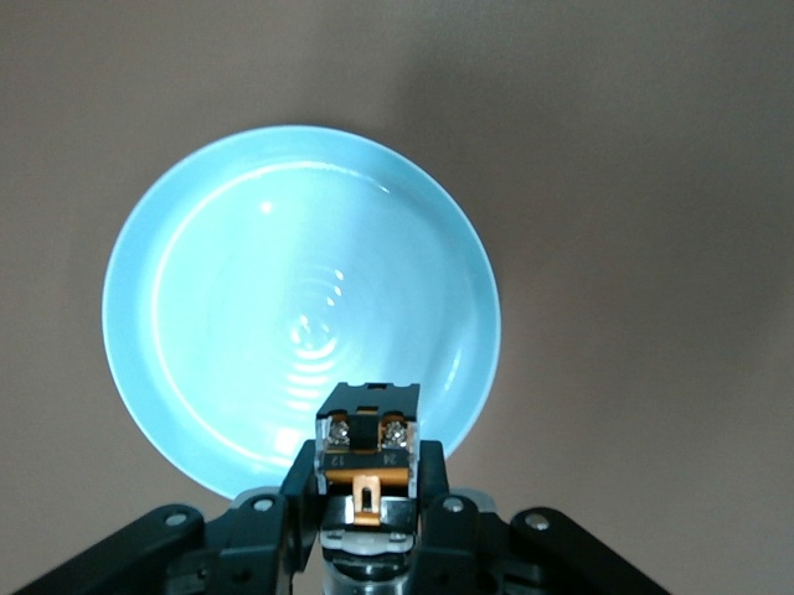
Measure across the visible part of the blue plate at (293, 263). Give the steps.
Real size: about 18.4 cm
Edges: (105, 341), (488, 264)
Size in pixels = sqrt((488 - 105)^2 + (341 - 264)^2) = 391 px
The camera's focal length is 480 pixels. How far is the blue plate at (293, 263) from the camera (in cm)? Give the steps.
Depth = focal length * real size / size in pixels = 480 * 18.4 / 391 = 22.6 cm
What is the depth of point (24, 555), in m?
0.263
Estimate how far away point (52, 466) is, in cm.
25.5
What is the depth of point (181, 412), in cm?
24.0
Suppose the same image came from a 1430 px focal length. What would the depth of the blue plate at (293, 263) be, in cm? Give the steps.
Depth = focal length * real size / size in pixels = 1430 * 18.4 / 391 = 67.3 cm
